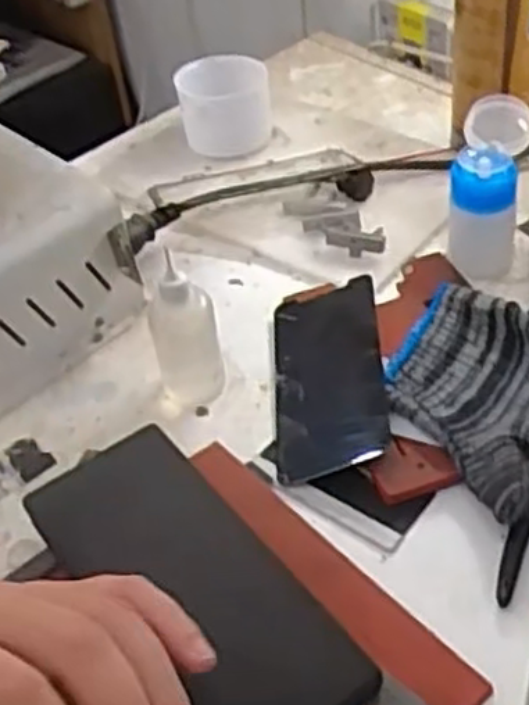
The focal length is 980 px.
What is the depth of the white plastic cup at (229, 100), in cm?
72.3
